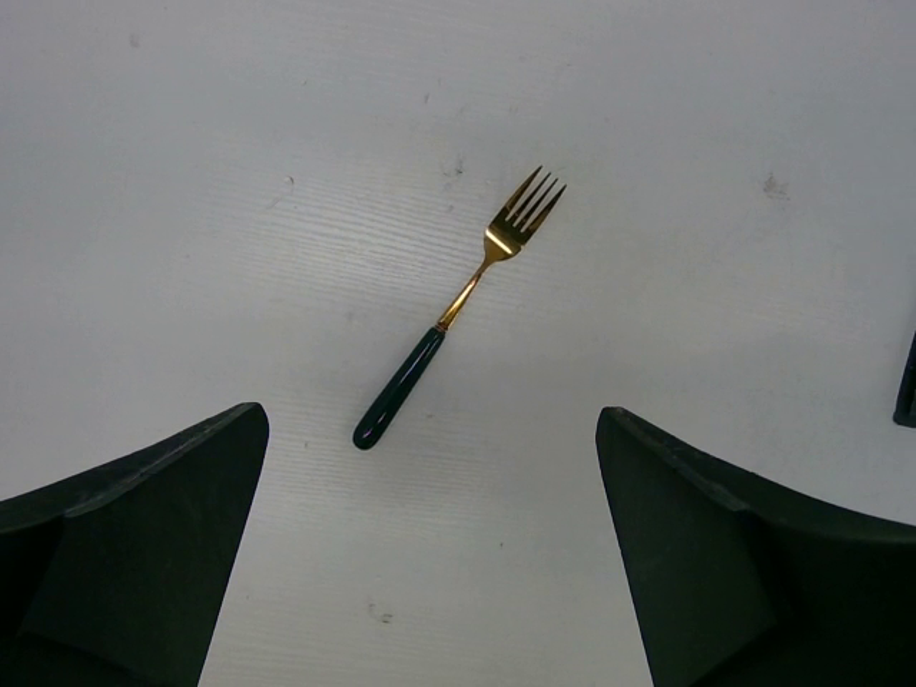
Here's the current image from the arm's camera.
1. Is the list [the dark green handle seen at (x=382, y=411), the gold fork seen at (x=520, y=218)] already sorted by image x from smallest to largest, with x growing rightward?
(a) no (b) yes
b
2. If the picture were mirrored vertically, on which side of the gold fork seen at (x=520, y=218) would the dark green handle seen at (x=382, y=411) show up, left or right?
(a) left (b) right
a
